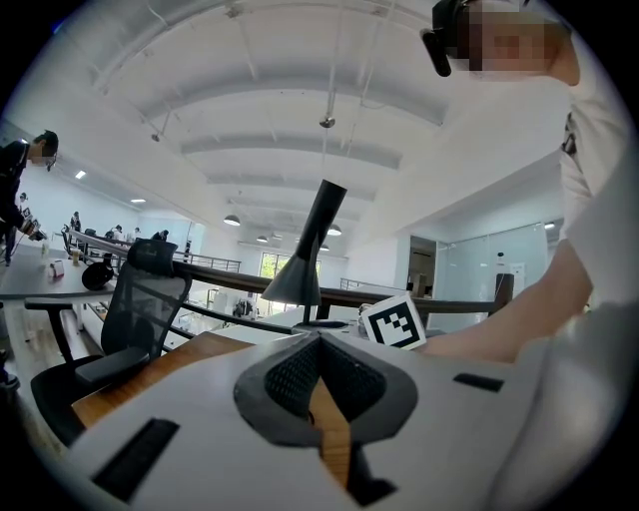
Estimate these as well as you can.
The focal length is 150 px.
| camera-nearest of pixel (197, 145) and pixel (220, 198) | pixel (197, 145) |
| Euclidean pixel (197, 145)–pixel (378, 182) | 5.12 meters |
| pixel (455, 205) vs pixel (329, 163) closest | pixel (455, 205) |
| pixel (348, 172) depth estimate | 3.62 meters |
